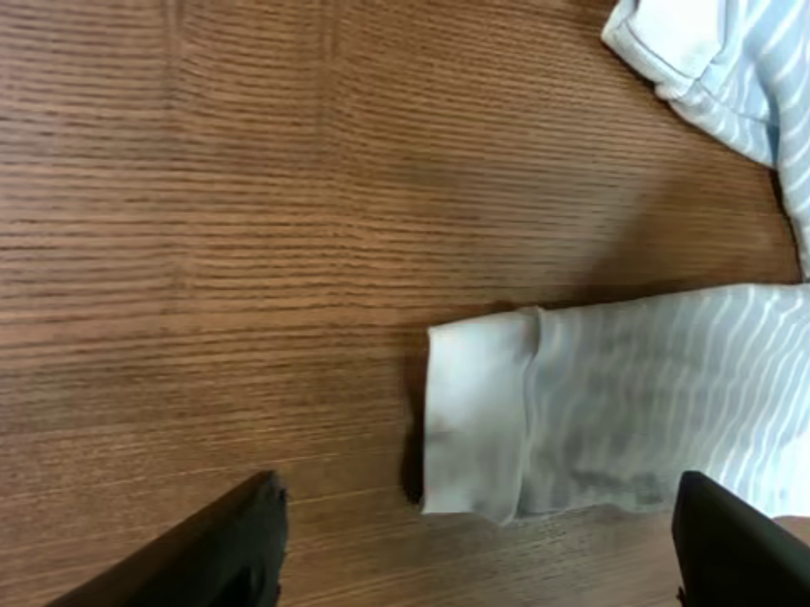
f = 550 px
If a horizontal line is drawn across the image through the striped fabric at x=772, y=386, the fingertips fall below it.
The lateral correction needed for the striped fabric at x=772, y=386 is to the right.
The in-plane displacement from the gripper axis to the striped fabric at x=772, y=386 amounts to 5.0 in to the right and 2.6 in down.
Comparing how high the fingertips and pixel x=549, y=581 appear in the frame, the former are higher.
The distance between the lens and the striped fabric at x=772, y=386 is 9.4 in.
